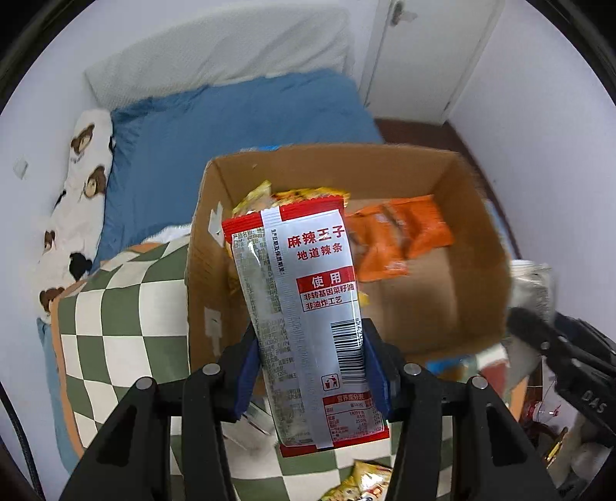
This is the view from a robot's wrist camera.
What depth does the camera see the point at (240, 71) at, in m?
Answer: Estimated at 0.944 m.
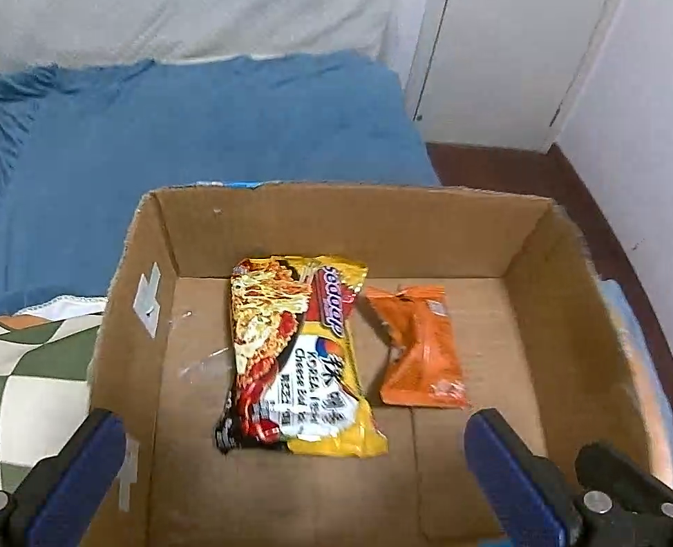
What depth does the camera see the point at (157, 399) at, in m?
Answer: Estimated at 0.290 m.
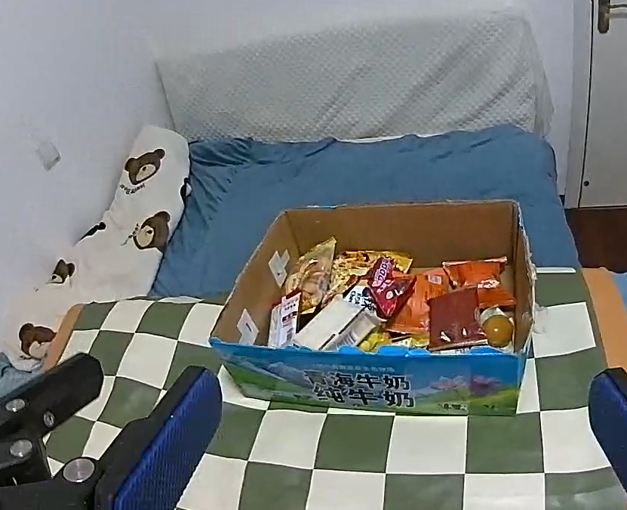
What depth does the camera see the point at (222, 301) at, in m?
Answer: Estimated at 0.685 m.
